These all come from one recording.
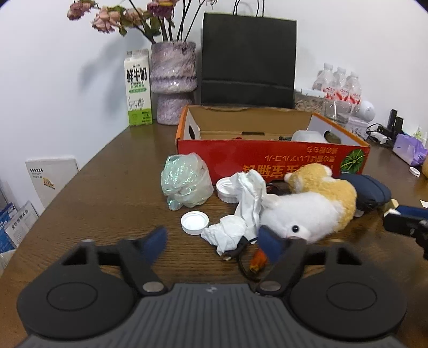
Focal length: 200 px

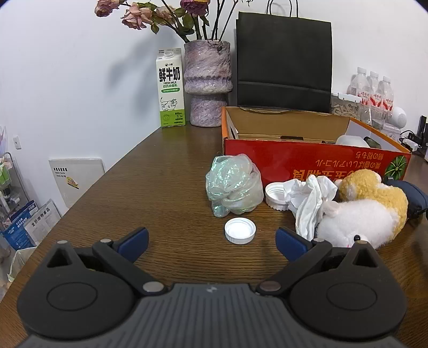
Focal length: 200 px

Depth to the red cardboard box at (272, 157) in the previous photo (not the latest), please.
Roughly 26.9 centimeters
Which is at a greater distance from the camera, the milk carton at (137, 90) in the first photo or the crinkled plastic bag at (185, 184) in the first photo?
The milk carton
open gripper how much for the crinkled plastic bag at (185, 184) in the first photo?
Roughly 5.8 centimeters
